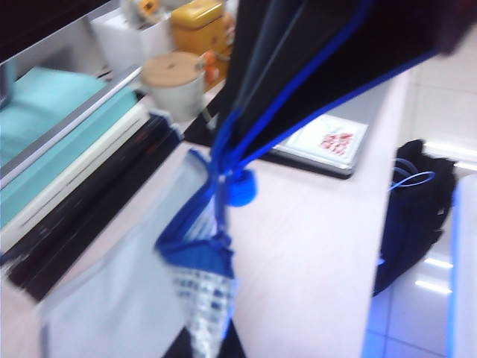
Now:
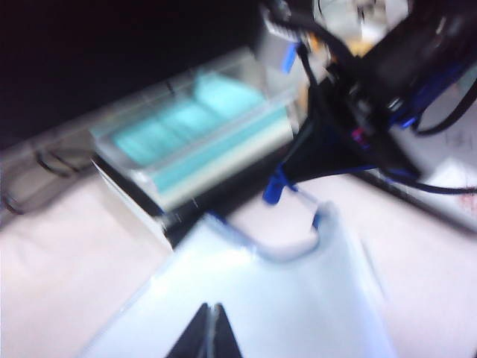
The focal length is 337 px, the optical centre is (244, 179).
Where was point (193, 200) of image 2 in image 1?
[38, 224]
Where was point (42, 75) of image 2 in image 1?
out of view
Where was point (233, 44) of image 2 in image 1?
[41, 23]
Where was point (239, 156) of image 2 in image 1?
[89, 156]
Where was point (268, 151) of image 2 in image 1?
[125, 143]
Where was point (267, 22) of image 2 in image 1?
out of view
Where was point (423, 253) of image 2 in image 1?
[304, 207]
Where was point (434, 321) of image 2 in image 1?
[327, 270]
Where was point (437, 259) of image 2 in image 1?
[317, 209]
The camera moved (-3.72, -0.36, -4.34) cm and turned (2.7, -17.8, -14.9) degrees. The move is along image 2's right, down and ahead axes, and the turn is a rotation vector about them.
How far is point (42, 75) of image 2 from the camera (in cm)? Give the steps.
Same point in image 1: out of view, so can't triangulate
Depth by eye ≈ 34.0 cm
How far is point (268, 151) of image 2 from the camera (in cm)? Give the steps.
Same point in image 1: (125, 143)
Lens distortion: small
Corrected for the turn = (125, 143) rotated by (-2.7, 17.8, 14.9) degrees = (244, 146)
Parallax in x = 244 − 268 = -24 px
Pixels from centre = 244 − 244 = 0 px
Depth = (focal length × move right − pixels from centre × move ahead) ÷ parallax = (337 × (-3.72) − 0 × (-4.34)) ÷ (-24) = (-1253.64 − 0) ÷ (-24) = -1253.64 ÷ (-24) = 52.2 cm
